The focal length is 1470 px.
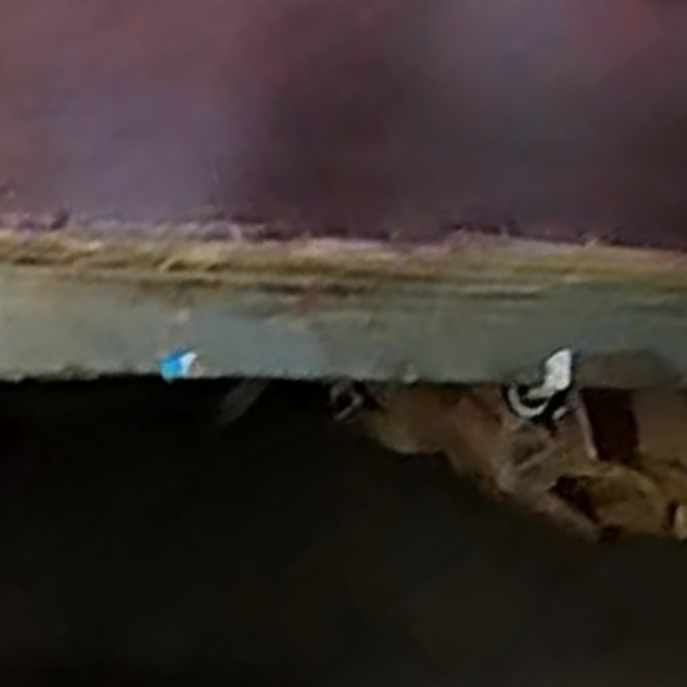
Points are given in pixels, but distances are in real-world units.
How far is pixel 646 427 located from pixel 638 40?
711 millimetres

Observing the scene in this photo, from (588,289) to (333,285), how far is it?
112 mm

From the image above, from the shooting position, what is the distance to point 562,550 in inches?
72.63

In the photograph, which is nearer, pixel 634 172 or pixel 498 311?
pixel 498 311

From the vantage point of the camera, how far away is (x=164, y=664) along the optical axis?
147.2 cm

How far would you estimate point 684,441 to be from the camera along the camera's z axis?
168.8 cm

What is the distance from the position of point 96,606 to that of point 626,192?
841 millimetres

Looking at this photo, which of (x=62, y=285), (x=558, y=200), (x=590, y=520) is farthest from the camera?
(x=590, y=520)

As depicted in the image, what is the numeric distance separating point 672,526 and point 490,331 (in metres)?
1.211

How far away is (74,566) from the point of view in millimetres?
1492

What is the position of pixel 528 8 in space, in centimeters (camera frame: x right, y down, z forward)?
(14.4, -26.0, 112.9)

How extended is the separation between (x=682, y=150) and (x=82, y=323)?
415mm

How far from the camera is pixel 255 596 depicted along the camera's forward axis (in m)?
1.520

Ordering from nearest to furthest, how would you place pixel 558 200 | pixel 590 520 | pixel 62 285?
pixel 62 285, pixel 558 200, pixel 590 520

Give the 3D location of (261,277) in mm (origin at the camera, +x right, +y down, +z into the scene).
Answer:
(-33, -27, 598)

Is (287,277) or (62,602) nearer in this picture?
(287,277)

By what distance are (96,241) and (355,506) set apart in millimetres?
1232

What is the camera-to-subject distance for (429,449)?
1.786m

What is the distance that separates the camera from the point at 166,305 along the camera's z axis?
0.593 meters

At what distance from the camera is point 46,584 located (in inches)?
58.01

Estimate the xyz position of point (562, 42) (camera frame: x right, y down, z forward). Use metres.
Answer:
(0.156, -0.214, 1.033)

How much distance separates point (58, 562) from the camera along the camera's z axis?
1.489 meters
